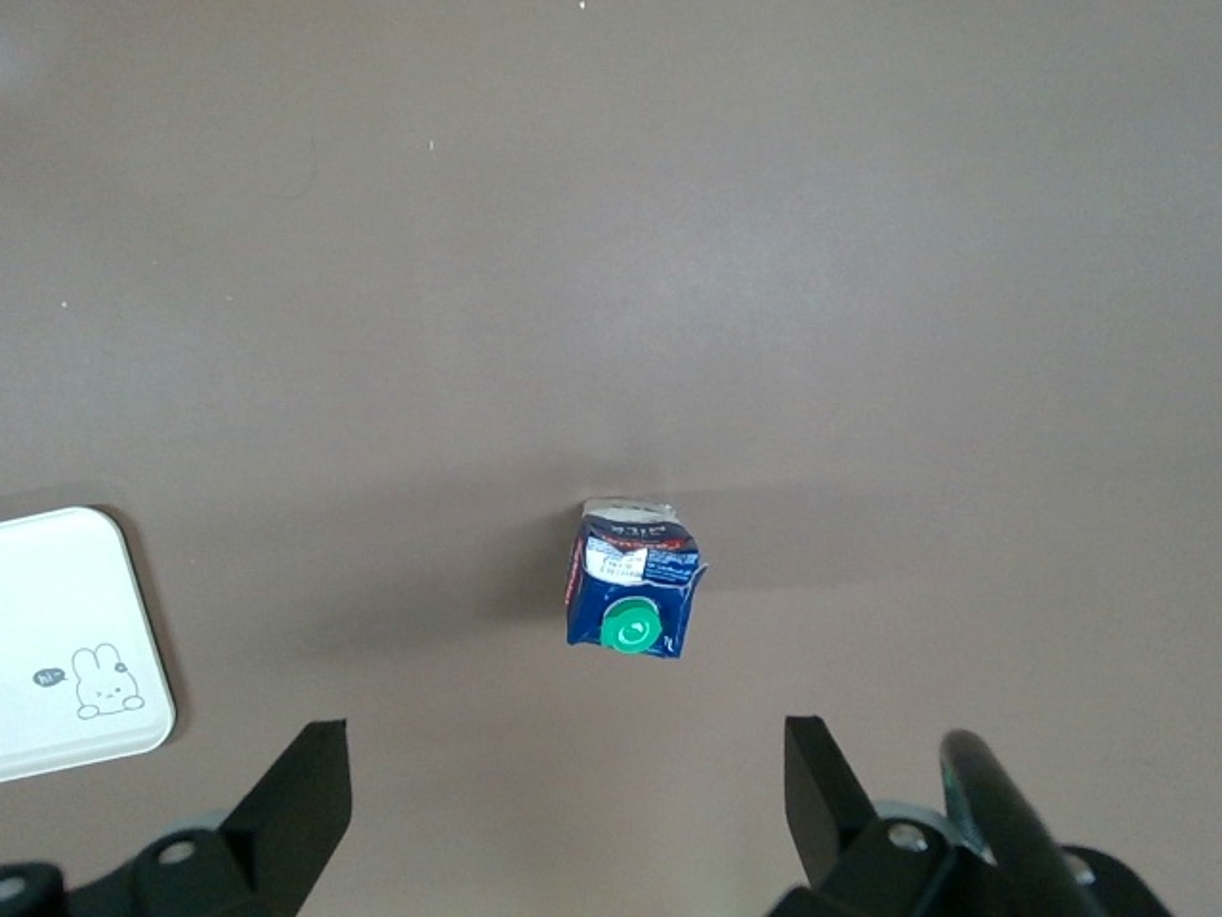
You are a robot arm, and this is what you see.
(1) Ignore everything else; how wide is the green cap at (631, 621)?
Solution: Probably around 3.1 centimeters.
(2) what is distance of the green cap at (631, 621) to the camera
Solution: Maybe 41.3 centimeters.
